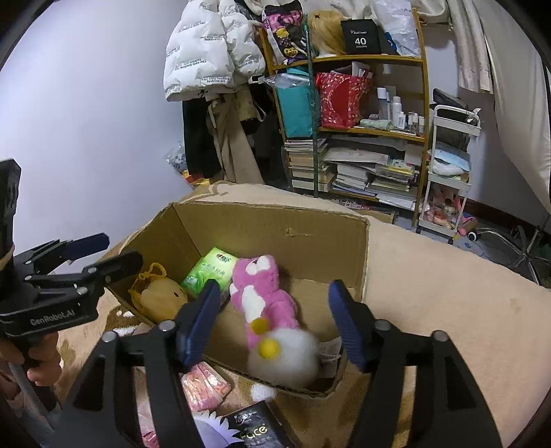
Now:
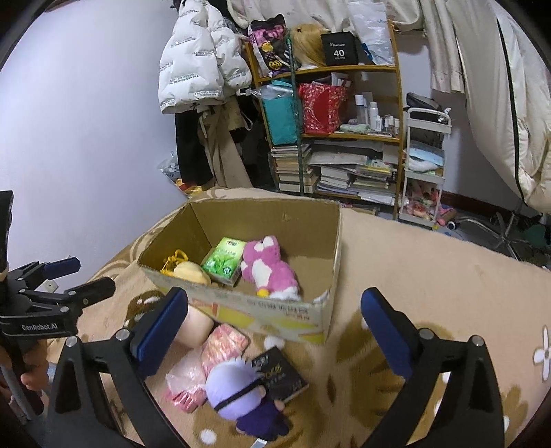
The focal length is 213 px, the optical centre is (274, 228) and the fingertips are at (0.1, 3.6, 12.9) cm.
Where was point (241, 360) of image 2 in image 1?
[215, 418]
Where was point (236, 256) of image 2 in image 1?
[225, 276]
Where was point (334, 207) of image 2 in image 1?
[358, 225]
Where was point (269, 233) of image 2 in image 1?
[267, 251]
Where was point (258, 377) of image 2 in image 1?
[236, 441]
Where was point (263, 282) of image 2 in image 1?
[254, 316]
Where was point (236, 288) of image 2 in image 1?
[222, 314]
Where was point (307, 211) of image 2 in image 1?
[318, 225]
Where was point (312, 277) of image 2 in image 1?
[320, 310]
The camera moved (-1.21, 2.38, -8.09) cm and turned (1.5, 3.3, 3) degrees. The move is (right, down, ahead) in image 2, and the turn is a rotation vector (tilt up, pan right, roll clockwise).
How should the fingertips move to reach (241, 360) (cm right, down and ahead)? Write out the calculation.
In image 1: (215, 418)
Lens distortion: too large to triangulate
Depth by eye ≈ 19.2 cm
Right of the camera ≈ -3.5 cm
Down from the camera ≈ 13.9 cm
Offset = (right, down, depth) − fingertips = (-3.5, 13.9, 19.2) − (0.1, 3.6, 12.9) = (-3.6, 10.3, 6.3) cm
Between the fingers? no
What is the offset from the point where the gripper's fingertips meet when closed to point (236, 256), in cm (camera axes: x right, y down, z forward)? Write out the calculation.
In image 1: (225, 276)
Lens distortion: small
Without the rotation = (225, 276) rotated by (-1.5, -3.3, -3) degrees = (214, 286)
Parallax in y = 286 − 256 = 30 px
Pixels from centre = 286 − 228 = 58 px
Depth = (focal length × move down − pixels from centre × move ahead) / parallax = (213 × 2.38 − 58 × (-8.09)) / 30 = (506.94 − (-469.22)) / 30 = 976.16 / 30 = 32.5 cm
Right of the camera = (x − centre x) × depth / focal length = (236 − 274) × 32.5 / 213 = -5.8 cm
Down from the camera = (y − centre y) × depth / focal length = (256 − 228) × 32.5 / 213 = 4.3 cm
Offset = (right, down, depth) − fingertips = (-5.8, 4.3, 32.5) − (0.1, 3.6, 12.9) = (-5.9, 0.7, 19.6) cm
Between the fingers? no
